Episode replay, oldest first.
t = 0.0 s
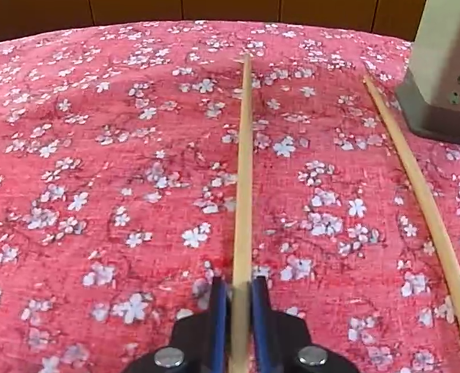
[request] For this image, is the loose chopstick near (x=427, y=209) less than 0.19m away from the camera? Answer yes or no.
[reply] yes
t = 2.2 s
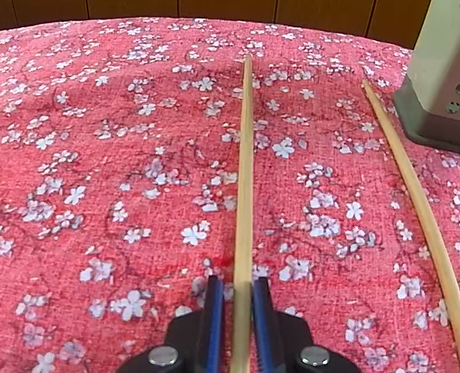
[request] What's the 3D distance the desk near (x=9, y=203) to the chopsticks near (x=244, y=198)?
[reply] Close to 0.113m.
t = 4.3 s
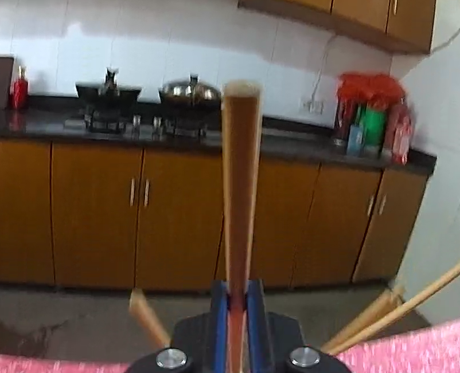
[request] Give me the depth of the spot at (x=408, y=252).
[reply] Roughly 1.935m from the viewpoint.
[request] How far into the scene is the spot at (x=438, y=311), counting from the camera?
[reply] The spot at (x=438, y=311) sits about 1.634m away.
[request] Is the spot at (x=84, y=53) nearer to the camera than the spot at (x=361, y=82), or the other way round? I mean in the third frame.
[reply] The spot at (x=84, y=53) sits closer.
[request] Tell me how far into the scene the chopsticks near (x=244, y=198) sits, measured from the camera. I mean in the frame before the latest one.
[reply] Estimated at 0.152m.
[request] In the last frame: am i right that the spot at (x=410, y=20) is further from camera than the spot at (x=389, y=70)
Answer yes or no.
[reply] no
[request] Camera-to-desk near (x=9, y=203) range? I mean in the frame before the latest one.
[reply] 0.147m from the camera.
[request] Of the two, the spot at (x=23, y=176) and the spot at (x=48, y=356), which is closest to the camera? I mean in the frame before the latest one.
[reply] The spot at (x=48, y=356) is in front.
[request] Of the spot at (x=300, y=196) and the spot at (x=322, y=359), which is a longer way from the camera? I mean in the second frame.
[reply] It would be the spot at (x=300, y=196).
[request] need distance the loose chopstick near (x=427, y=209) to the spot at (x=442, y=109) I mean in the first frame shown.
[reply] Straight line: 0.073m.
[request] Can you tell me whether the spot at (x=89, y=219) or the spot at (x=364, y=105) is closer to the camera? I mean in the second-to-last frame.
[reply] The spot at (x=89, y=219), by the look of it.
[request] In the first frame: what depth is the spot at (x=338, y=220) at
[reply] Around 0.150m.
